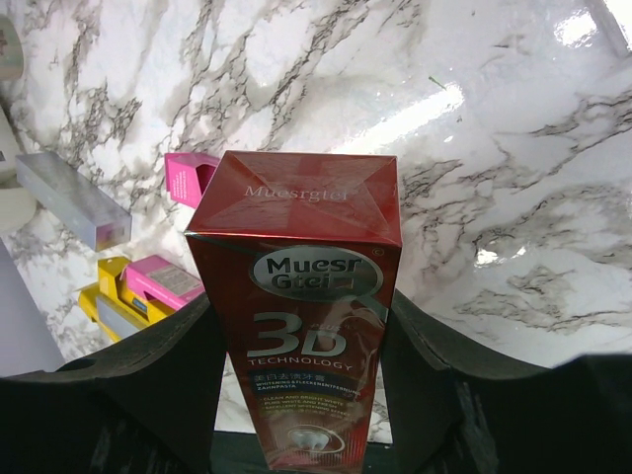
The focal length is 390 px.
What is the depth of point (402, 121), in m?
0.245
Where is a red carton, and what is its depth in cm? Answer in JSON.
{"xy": [294, 236], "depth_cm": 9.5}
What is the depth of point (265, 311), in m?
0.117
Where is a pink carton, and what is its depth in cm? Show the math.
Position in the image: (190, 172)
Edge pixels: (175, 199), (194, 153)
Size in the image = √((194 - 175)² + (199 - 153)²) = 50 px
True size ≈ 4.3 cm
Depth = focal length × true size / size in the image = 390 × 4.3 / 50 = 33.5 cm
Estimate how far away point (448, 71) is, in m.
0.221
